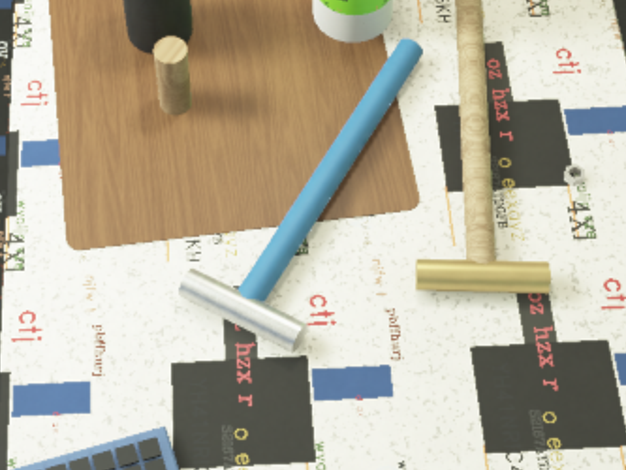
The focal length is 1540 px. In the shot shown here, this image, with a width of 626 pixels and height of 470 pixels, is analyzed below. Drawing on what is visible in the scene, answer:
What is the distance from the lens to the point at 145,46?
143.5 cm

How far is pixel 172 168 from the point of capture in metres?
1.383

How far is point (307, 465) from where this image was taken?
123.7 cm

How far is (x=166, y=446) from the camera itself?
1228mm

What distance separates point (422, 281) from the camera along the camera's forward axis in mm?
1303

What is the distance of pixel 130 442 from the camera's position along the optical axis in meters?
1.230

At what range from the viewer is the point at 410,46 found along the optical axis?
1428 mm

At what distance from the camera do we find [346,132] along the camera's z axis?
137.7 cm

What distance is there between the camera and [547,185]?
138.0 cm
